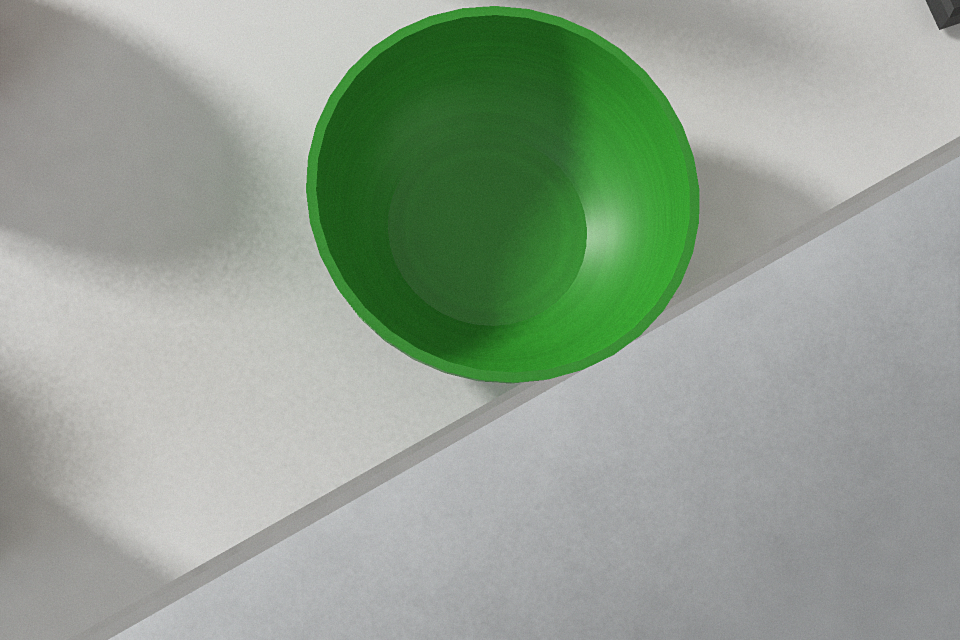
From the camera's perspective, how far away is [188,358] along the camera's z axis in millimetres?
680

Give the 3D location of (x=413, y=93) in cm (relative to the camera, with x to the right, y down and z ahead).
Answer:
(-2.1, -7.0, 69.5)

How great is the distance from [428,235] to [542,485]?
68.5cm

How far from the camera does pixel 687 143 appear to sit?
67.7 centimetres

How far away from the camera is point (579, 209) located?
0.71m

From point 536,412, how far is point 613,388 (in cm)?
5.1

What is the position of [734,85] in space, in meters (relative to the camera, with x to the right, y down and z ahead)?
(0.083, -0.076, 0.730)

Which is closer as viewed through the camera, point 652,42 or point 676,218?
point 676,218

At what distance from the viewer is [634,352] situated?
1.40 meters

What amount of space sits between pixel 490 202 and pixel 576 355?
6.5 cm

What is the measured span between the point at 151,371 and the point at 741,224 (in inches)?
7.57

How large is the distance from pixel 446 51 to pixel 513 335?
0.09 metres

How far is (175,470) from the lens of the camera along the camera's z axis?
0.67 meters

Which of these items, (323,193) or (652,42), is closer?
(323,193)

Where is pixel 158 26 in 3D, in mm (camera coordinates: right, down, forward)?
(-101, -93, 709)

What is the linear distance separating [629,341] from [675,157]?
0.204 ft

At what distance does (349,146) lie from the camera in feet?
2.24

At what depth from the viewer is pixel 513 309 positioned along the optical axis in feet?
2.28

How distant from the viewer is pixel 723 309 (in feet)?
4.64

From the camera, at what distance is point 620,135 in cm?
69.7
